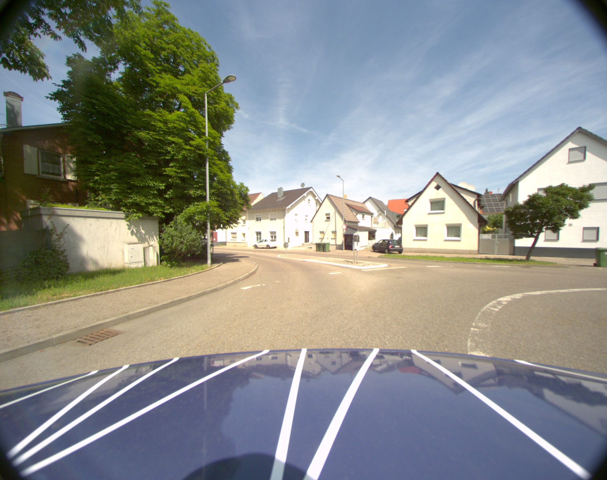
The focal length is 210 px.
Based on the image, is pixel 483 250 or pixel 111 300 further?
pixel 483 250

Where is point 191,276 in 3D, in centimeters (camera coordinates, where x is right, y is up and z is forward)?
(-441, -131, 830)

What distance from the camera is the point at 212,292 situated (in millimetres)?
6377

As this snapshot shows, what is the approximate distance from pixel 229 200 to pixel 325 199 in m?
18.2

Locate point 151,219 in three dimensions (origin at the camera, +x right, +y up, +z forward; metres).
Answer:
(-7.20, 1.10, 10.03)

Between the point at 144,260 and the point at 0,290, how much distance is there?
412 cm

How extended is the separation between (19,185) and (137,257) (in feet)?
30.1

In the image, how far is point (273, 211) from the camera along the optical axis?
107 feet

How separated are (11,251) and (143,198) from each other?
14.1 ft

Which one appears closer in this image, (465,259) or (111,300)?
(111,300)

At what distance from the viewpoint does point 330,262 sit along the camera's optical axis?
14.4m

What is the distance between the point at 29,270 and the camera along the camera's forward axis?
605 centimetres

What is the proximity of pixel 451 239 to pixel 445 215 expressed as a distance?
89.8 inches

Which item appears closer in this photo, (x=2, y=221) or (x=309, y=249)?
(x=2, y=221)

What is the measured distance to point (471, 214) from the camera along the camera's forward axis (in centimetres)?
1853

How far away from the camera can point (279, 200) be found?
34707 millimetres

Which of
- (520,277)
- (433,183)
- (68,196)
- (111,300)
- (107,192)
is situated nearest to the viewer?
(111,300)

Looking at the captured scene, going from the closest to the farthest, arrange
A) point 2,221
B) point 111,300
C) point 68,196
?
point 111,300, point 2,221, point 68,196

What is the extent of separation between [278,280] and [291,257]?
10721 millimetres

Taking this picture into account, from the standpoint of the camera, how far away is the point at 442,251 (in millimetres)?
19981

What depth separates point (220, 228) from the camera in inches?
461

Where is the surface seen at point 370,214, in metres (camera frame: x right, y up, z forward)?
(9.93, 4.19, 31.98)

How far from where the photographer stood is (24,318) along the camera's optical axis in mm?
4199
